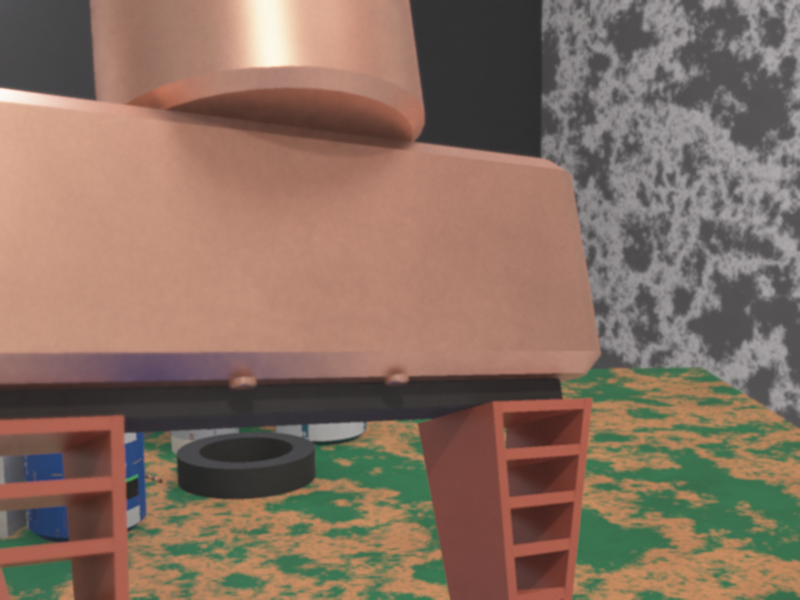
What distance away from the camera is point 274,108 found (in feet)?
0.68

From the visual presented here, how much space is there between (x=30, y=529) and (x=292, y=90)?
0.62 metres

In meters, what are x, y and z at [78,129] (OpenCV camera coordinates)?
(-0.056, -0.030, 0.187)

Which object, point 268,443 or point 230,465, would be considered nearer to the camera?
point 230,465

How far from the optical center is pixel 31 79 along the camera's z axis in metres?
3.52

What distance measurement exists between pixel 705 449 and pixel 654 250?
324.2 cm

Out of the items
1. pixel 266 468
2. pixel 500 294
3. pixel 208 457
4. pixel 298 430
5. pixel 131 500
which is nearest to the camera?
pixel 500 294

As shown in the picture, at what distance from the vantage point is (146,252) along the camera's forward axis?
0.19 metres

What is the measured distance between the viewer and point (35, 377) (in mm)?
175

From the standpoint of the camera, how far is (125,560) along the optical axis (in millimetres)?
178

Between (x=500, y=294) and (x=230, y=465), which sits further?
(x=230, y=465)

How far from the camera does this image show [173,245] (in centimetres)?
19.1

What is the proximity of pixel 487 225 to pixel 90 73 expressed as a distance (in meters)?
3.63

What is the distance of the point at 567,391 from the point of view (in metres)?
1.18

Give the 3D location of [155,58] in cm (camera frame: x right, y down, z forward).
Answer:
(-4.6, -4.5, 20.0)

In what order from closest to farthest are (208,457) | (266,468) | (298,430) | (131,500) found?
(131,500), (266,468), (208,457), (298,430)

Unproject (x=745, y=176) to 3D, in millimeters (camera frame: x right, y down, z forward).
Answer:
(1192, -426, 3682)

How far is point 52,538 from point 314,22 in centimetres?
60.7

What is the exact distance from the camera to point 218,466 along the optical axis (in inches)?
32.28

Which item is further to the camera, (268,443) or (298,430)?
(298,430)

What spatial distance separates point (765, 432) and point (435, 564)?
0.45m

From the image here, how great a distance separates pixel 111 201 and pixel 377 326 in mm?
57

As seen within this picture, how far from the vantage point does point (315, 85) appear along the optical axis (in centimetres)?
20.0
